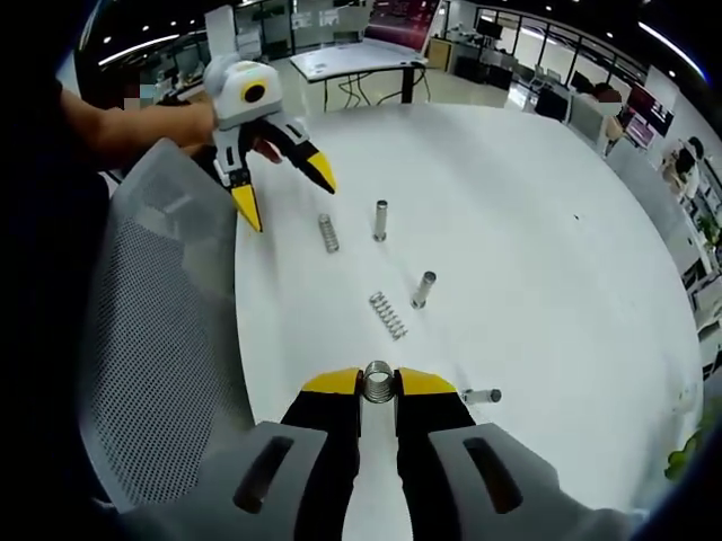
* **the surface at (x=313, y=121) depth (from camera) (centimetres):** 48
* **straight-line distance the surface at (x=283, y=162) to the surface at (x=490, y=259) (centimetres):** 38
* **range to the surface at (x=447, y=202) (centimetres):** 33
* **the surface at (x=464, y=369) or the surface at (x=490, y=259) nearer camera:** surface at (x=464, y=369)
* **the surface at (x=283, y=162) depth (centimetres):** 39
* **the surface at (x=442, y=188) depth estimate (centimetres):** 35
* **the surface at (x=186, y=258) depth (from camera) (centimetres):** 24
